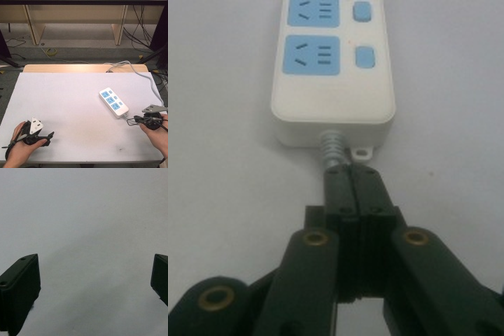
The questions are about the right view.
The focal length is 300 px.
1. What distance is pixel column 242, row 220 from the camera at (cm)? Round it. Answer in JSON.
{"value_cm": 17}
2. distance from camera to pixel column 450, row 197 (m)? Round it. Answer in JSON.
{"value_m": 0.18}
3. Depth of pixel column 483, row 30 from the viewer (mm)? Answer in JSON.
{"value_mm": 252}
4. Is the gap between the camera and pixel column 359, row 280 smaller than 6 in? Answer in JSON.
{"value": true}
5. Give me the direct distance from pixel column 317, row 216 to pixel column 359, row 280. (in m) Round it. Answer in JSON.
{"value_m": 0.02}
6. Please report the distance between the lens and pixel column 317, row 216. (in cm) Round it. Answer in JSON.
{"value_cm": 9}
